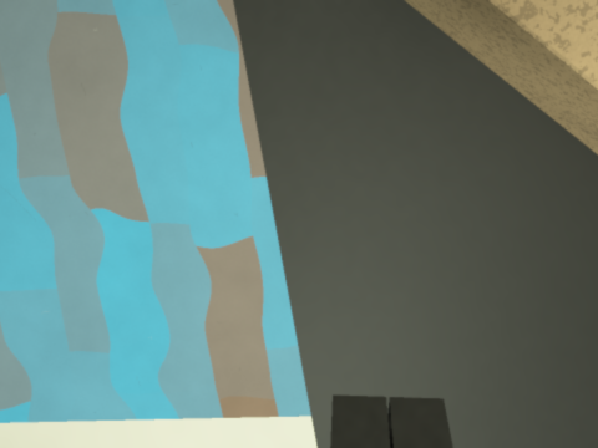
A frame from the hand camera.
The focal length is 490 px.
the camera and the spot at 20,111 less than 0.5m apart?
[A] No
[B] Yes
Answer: [B] Yes
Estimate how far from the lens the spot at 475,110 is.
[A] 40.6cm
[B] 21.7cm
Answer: [B] 21.7cm
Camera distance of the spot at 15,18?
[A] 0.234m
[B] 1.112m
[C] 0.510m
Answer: [A] 0.234m
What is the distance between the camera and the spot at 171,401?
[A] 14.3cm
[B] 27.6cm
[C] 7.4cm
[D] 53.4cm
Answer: [B] 27.6cm
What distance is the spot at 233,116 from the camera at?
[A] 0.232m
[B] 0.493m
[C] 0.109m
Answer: [A] 0.232m
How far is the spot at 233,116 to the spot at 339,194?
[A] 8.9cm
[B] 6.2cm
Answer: [B] 6.2cm
